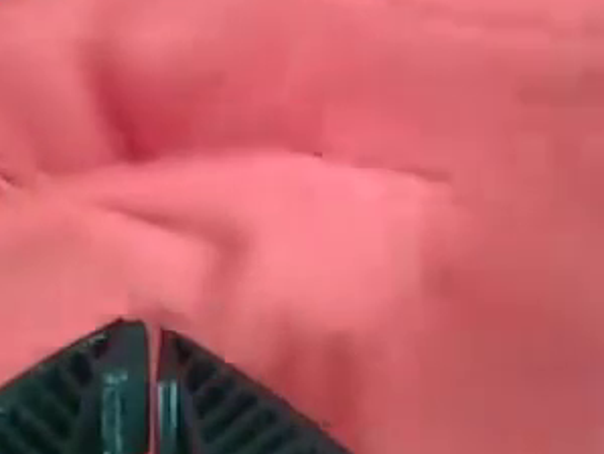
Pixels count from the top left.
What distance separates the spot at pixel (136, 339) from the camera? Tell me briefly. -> 5.0 inches from the camera.
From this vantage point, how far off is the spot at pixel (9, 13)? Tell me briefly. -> 5.0 inches or so.
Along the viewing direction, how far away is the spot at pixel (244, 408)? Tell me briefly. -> 4.6 inches.
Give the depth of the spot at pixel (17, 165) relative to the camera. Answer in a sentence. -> It's about 5.2 inches away.
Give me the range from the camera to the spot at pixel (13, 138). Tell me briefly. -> Maybe 5.2 inches.
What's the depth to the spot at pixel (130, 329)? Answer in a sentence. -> I'd estimate 5.1 inches.
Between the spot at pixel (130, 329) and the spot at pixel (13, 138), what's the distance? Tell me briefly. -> approx 1.3 inches
